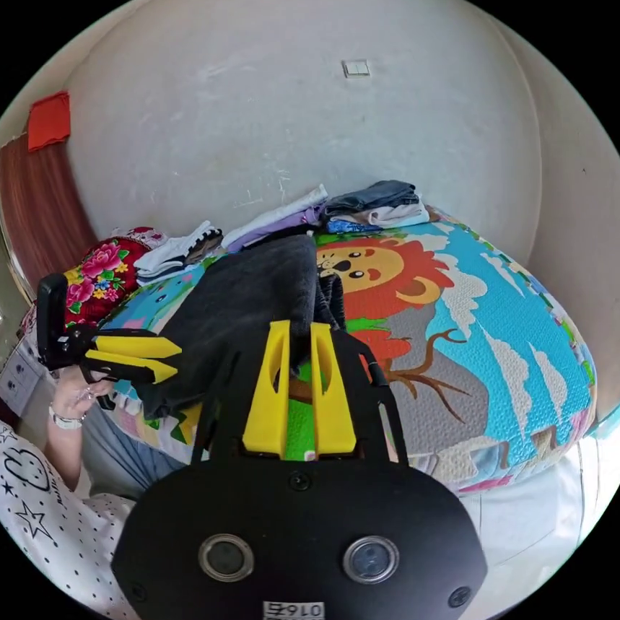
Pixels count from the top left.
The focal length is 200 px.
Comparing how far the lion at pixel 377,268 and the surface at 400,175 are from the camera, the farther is the surface at 400,175.
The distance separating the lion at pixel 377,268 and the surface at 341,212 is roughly 11.8 inches.
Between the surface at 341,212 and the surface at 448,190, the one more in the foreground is the surface at 341,212.
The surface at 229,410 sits 2.5 inches from the camera.
